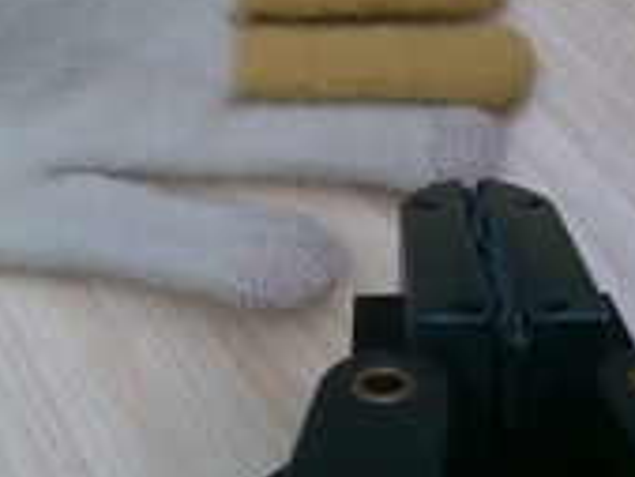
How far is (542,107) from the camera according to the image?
0.593 ft

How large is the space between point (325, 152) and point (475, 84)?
36 mm

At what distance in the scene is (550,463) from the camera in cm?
7.7

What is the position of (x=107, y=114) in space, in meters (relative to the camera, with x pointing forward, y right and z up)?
(0.185, -0.046, 0.028)

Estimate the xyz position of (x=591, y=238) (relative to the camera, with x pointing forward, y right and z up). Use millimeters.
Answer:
(169, 59, 0)

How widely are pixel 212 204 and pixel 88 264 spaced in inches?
1.10

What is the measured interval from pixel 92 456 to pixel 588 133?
0.123 m

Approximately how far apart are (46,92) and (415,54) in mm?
83

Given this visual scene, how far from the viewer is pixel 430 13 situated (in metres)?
0.185

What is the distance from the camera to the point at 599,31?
186mm

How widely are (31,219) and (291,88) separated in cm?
6.1

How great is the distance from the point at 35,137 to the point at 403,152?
8.2 centimetres

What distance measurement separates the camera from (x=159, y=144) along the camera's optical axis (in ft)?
0.598

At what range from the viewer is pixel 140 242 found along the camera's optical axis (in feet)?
0.569

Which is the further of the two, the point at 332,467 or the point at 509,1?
the point at 509,1

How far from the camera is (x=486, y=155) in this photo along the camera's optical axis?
0.176 meters

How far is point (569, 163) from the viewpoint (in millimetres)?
176

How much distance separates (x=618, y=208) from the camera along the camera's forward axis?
17.1 cm

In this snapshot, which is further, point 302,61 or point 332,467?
point 302,61

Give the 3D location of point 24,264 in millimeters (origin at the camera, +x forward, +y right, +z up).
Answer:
(177, -60, -5)

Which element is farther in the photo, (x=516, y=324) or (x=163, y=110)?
(x=163, y=110)
